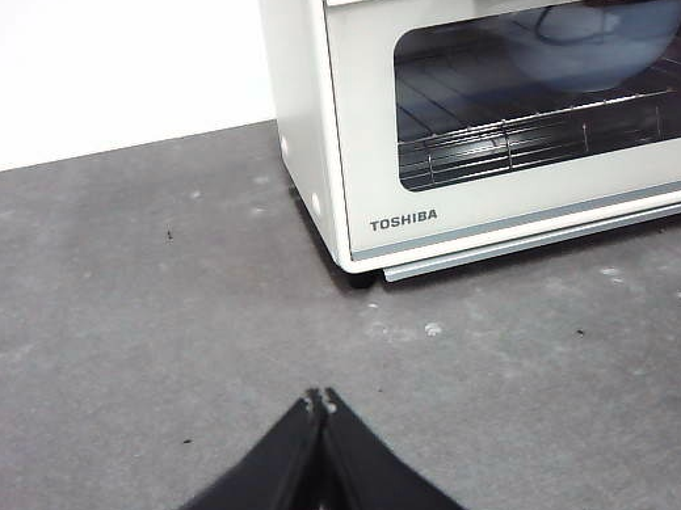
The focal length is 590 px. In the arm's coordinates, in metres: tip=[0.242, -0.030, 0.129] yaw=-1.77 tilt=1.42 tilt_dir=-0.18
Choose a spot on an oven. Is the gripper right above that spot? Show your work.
Oven: pixel (497, 137)
Spot straight below the gripper: below the image
Offset right in the image ≈ 0.099 m
Offset up in the image ≈ 0.247 m
Image right, in the arm's axes = (cos(yaw), sin(yaw)) = (cos(-1.77), sin(-1.77)) = (-0.198, -0.980)
Image up, in the arm's axes = (-sin(yaw), cos(yaw)) = (0.980, -0.198)
Move = offset right · image right + offset up · image up = 0.099 · (-0.198, -0.980) + 0.247 · (0.980, -0.198) = (0.222, -0.146) m
New position = tip + move = (0.242, -0.030) + (0.222, -0.146) = (0.464, -0.176) m
Distance to move = √(0.222² + (-0.146)²) = 0.266 m
Lined up (within 0.02 m)? 0.266 ≥ 0.02, so no
